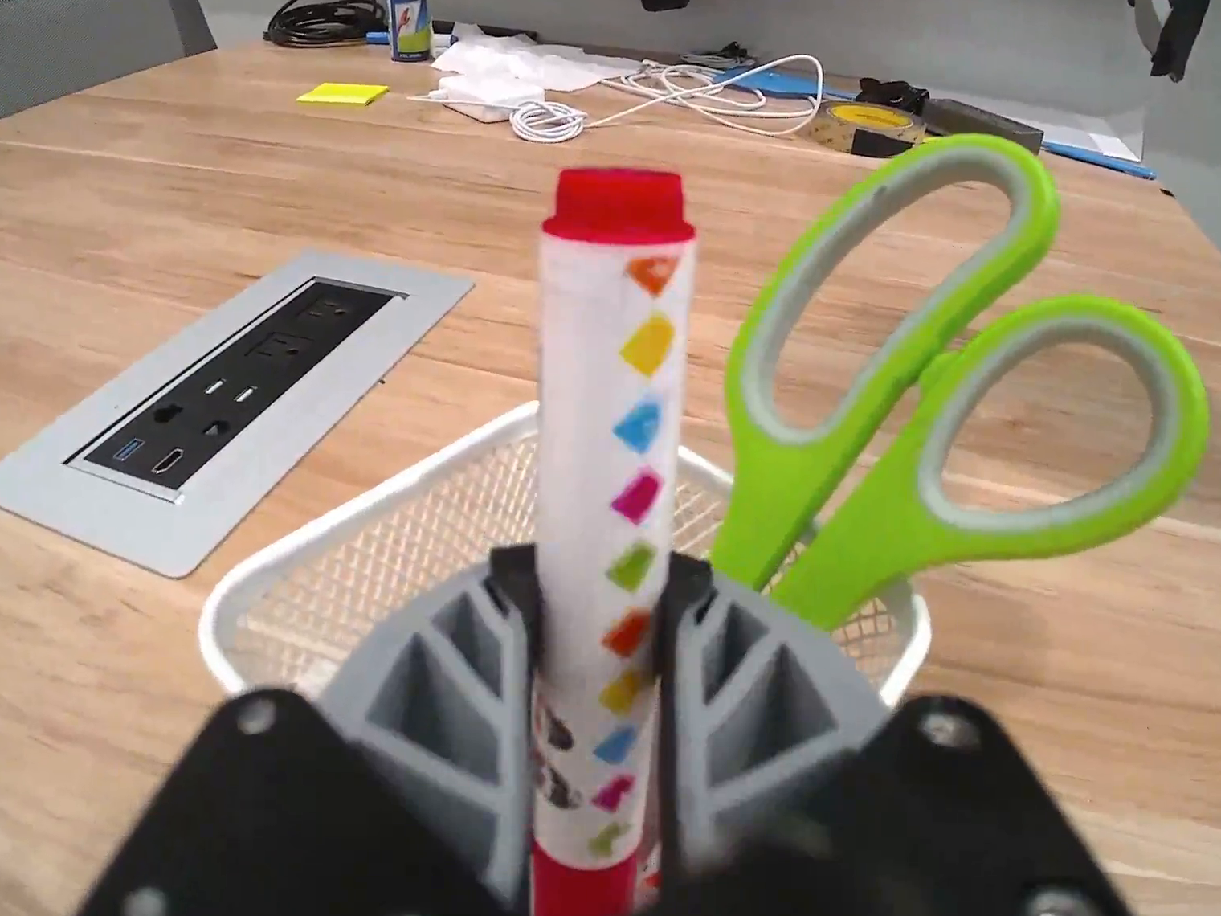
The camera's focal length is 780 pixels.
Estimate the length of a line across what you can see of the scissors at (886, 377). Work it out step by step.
Actual size ≈ 6.7 cm
Opposite edges: (789, 252), (1027, 558)
Apparent size = √((1027 − 789)² + (558 − 252)²) = 388 px
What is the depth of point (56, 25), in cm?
83.3
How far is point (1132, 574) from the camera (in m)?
0.288
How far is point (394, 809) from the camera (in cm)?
6.4
